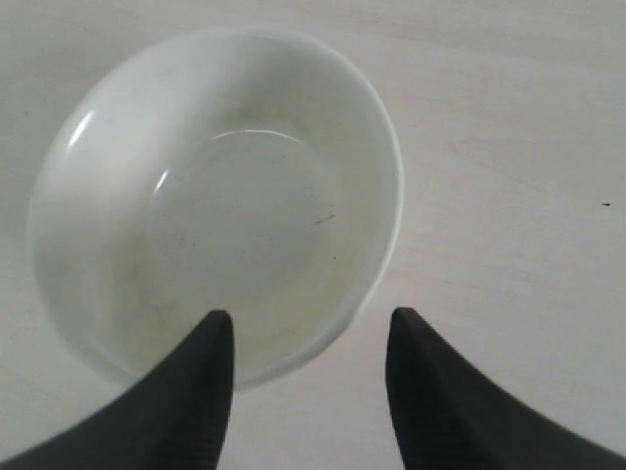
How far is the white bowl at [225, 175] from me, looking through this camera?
approximately 214 mm
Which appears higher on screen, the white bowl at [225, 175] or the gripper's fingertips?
the white bowl at [225, 175]
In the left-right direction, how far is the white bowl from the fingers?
left 37 mm
